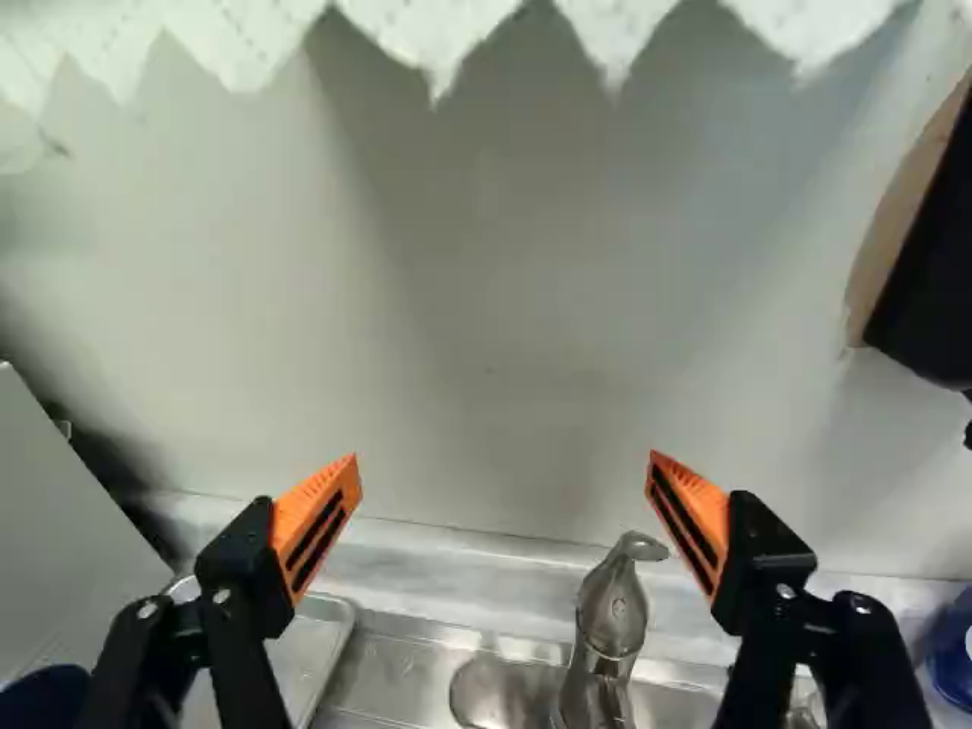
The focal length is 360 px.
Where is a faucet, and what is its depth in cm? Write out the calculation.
Pixel: (612, 614)
Edge pixels: (575, 625), (644, 639)
Span in pixels = √((644 − 575)² + (639 − 625)²) = 70 px
Real span ≈ 4.5 cm
Depth = focal length × real span / span in pixels = 360 × 4.5 / 70 = 23.1 cm
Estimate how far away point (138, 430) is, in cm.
40.4
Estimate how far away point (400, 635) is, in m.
0.397
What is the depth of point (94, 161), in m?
0.252
